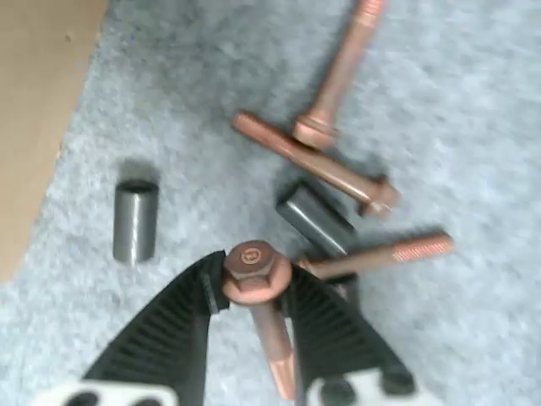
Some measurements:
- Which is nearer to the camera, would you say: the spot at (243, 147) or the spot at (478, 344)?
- the spot at (243, 147)
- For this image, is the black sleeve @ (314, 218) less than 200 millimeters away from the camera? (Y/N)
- Y
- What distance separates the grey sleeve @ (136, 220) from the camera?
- 158 millimeters
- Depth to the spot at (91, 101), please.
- 154 millimeters
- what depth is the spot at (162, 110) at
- 156 millimeters
